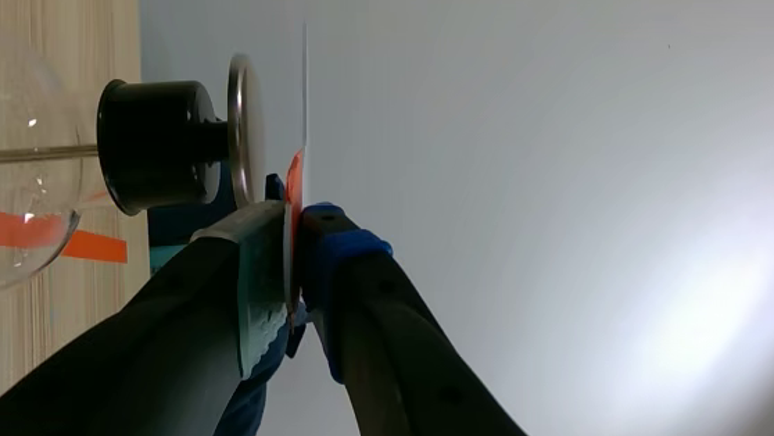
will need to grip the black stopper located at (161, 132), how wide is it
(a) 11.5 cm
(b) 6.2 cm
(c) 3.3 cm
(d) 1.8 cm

(c) 3.3 cm

